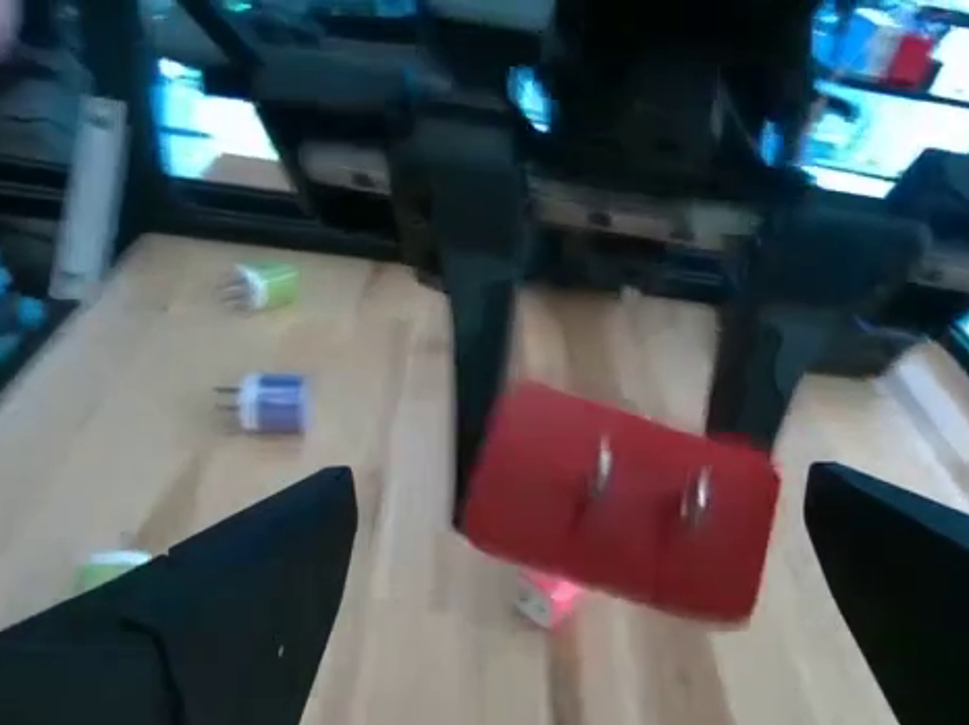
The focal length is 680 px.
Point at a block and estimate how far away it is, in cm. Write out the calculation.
Pixel: (622, 499)
Edge pixels: (475, 464), (769, 541)
Span in the image = sqrt((769 - 475)^2 + (541 - 464)^2) = 304 px
Real span ≈ 4.7 cm
Distance from the camera = focal length * real span / span in the image = 680 * 4.7 / 304 = 10.5 cm
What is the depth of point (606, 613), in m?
0.349
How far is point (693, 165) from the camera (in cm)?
15.6
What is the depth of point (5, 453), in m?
0.361
